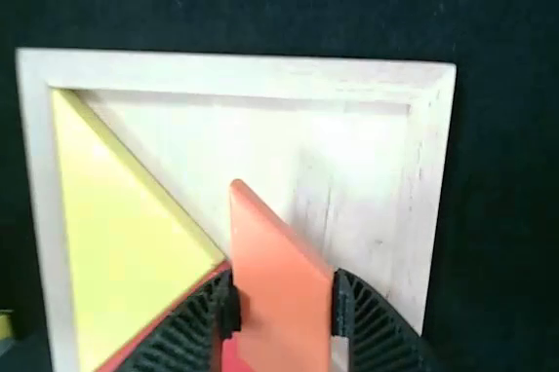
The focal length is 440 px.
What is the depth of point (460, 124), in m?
0.128
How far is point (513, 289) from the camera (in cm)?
14.1
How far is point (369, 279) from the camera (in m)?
0.144
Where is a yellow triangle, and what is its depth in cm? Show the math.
Pixel: (139, 252)
Opposite edges: (66, 234), (194, 221)
Size in the image = sqrt((194 - 66)^2 + (234 - 221)^2) = 129 px
Actual size ≈ 4.7 cm
Distance = focal length * actual size / size in the image = 440 * 4.7 / 129 = 16.0 cm
